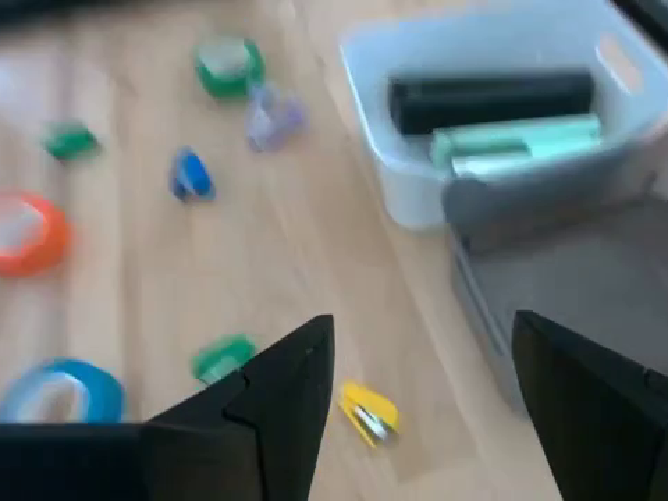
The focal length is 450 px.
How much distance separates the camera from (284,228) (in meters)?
0.34

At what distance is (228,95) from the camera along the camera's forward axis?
1.399 ft

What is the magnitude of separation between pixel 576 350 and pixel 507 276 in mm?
229

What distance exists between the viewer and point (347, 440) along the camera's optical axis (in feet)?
0.86

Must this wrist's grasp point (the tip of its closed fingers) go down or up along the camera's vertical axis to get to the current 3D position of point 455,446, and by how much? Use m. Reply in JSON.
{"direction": "down", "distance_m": 0.092}

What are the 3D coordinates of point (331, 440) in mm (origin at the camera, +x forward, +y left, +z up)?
(263, 1, -111)

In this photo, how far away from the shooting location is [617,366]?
70 mm

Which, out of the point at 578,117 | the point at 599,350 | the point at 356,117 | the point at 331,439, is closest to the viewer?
the point at 599,350

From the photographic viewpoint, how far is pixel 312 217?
34.7 cm

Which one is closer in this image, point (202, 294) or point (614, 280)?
point (614, 280)

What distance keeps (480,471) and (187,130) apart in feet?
1.18

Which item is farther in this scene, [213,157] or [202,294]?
[213,157]

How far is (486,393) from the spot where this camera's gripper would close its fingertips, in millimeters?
180

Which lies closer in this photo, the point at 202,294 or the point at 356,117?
the point at 202,294

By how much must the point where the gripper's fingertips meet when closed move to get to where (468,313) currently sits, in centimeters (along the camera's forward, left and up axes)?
(17.9, -6.6, -2.2)

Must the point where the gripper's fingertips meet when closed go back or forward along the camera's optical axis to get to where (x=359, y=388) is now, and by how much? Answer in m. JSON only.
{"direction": "forward", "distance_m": 0.152}

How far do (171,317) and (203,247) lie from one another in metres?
0.06

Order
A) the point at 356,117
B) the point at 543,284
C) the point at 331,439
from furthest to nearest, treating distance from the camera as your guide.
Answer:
the point at 356,117 → the point at 543,284 → the point at 331,439

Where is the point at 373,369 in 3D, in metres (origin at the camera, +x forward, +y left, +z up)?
(0.279, -0.025, -0.074)

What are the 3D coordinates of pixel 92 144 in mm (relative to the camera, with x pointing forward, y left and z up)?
(420, 212, 94)

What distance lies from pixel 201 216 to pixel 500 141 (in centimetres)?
23.3

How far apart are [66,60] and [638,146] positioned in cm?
54.5

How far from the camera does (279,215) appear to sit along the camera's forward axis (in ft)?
1.16

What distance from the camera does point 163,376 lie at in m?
0.30

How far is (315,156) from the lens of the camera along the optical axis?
0.38 m

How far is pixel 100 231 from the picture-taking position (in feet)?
1.22

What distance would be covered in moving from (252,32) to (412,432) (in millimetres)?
421
